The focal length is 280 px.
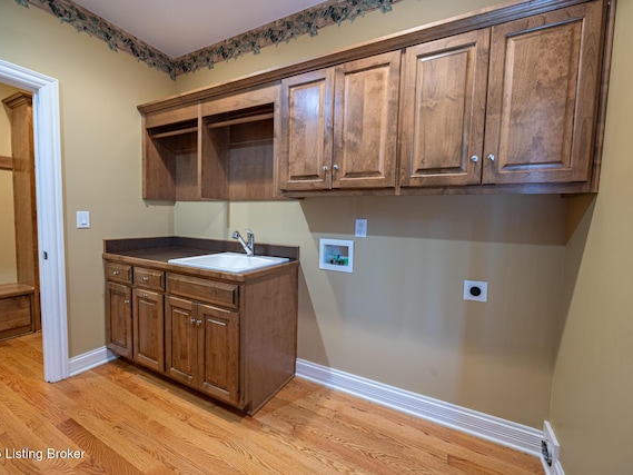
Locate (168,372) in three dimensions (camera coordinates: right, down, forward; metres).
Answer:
(-1.02, 0.93, 1.96)

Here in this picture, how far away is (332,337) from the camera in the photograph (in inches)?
80.7

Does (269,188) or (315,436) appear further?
(269,188)

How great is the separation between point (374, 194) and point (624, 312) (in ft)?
3.42

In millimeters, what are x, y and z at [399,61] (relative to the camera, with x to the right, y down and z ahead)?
(414, -871, 1412)

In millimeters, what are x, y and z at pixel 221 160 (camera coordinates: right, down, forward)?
(-772, -627, 2325)

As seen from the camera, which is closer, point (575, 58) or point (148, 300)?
point (575, 58)

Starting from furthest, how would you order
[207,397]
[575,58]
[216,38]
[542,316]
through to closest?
[216,38] > [207,397] > [542,316] > [575,58]

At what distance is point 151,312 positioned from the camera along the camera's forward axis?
2010 mm

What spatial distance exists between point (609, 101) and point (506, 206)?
22.0 inches

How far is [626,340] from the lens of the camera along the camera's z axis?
0.91 meters

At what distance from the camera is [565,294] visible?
1380mm

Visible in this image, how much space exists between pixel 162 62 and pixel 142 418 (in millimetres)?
2880

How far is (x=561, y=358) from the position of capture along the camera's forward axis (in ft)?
4.54

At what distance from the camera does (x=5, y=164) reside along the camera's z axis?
9.61 feet

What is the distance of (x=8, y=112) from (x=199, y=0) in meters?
2.62

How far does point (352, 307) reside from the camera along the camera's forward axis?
197cm

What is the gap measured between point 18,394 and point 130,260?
1.07 meters

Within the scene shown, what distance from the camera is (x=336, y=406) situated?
1.87m

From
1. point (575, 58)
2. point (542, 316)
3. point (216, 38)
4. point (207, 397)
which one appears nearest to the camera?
point (575, 58)

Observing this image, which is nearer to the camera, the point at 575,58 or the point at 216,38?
the point at 575,58

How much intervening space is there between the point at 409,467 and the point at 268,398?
930 millimetres

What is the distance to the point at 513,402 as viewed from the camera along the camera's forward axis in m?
1.56
